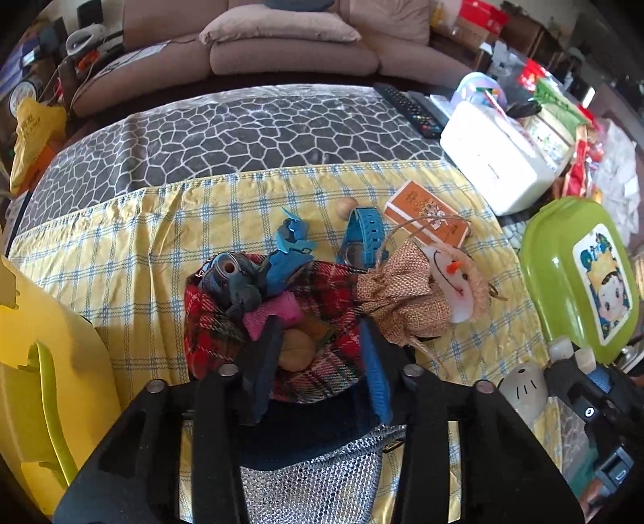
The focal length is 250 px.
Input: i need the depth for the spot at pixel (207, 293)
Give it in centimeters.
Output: 12.8 cm or so.
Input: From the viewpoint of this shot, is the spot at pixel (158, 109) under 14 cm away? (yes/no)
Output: No
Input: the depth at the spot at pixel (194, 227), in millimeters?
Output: The spot at pixel (194, 227) sits about 217 mm away.
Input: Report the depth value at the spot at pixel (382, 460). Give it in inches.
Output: That's 5.6 in.
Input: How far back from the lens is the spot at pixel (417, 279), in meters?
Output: 0.134 m.
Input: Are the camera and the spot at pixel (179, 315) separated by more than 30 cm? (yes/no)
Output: No
